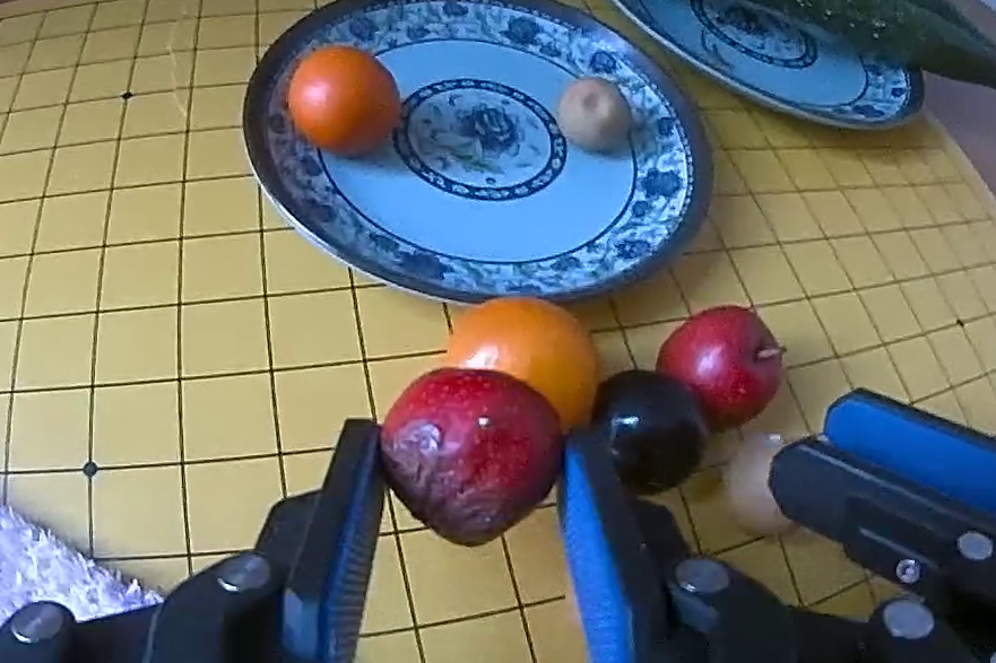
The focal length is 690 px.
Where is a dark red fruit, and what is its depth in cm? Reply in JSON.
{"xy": [471, 454], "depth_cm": 10.5}
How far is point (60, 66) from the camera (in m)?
0.22
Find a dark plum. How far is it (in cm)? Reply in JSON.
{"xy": [649, 428], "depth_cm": 14.4}
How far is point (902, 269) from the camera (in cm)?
22.2
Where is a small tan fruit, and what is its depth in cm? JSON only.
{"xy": [592, 112], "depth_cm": 20.9}
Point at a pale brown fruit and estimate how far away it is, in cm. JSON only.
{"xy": [754, 488], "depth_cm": 14.2}
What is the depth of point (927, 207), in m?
0.25
